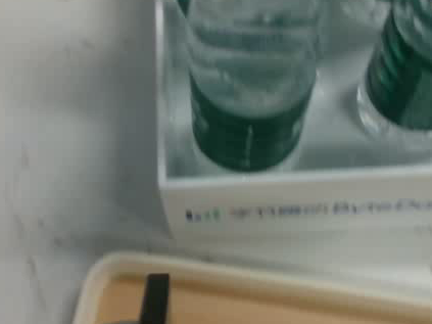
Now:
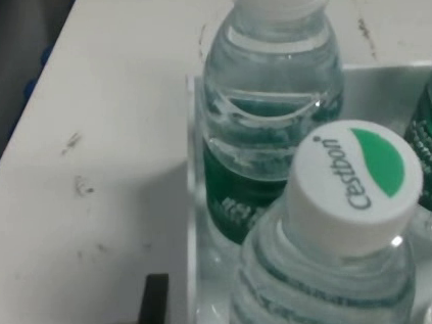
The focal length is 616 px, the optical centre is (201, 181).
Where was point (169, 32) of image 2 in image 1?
out of view
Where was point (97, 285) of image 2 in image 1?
[83, 74]
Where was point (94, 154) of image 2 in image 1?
out of view
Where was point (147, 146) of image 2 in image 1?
out of view
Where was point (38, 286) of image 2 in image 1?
[32, 75]
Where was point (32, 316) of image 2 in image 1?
[28, 99]
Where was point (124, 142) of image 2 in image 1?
out of view
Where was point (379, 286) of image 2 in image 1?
[289, 1]
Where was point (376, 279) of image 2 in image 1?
out of view
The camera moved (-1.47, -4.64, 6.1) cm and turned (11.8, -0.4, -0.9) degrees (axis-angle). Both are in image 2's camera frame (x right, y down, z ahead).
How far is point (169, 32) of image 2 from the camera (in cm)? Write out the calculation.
Same point in image 1: out of view, so can't triangulate
Depth ≈ 46.3 cm
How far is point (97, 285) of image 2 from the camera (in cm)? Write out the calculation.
Same point in image 1: (83, 74)
Lens distortion: small
Corrected for the turn = (83, 74) rotated by (-11.8, 0.4, 0.9) degrees = (90, 200)
Shift in y = 200 - 285 = -85 px
Pixels from centre = 200 - 181 = 19 px
Depth = (focal length · move down - pixels from centre · move ahead) / shift = (616 · (-4.64) - 19 · 6.1) / (-85) = (-2858.24 - 115.9) / (-85) = -2974.14 / (-85) = 35.0 cm
